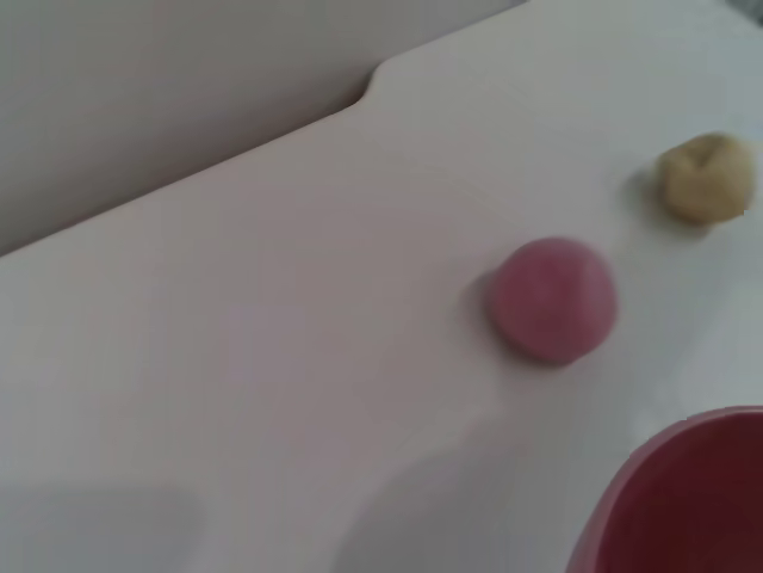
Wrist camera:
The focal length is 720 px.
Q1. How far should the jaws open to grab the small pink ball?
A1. Around 6.3 cm across.

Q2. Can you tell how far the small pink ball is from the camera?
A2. Its depth is about 35.3 cm.

